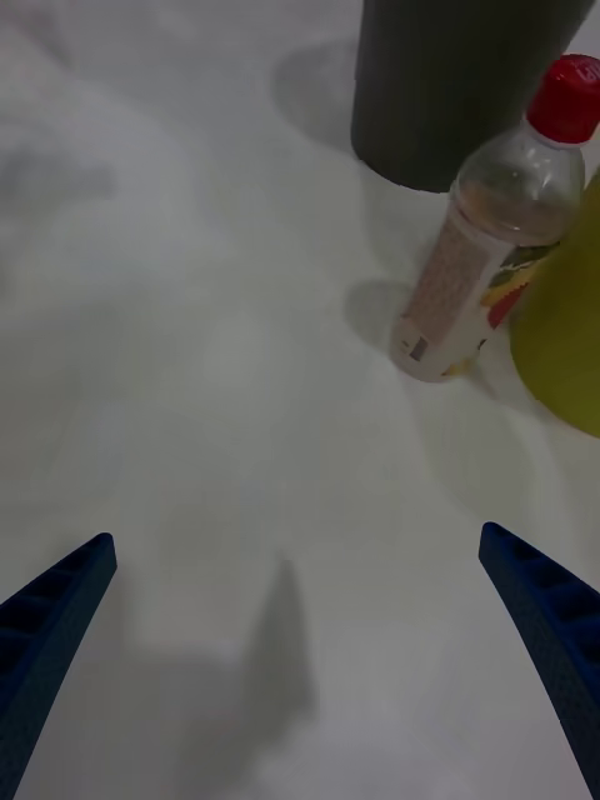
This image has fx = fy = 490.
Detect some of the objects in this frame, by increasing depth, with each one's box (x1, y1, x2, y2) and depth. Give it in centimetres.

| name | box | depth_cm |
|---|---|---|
| plastic bottle with red cap | [390, 55, 600, 381] | 23.7 |
| yellow container | [511, 171, 600, 438] | 33.9 |
| dark gray container | [351, 0, 594, 191] | 38.5 |

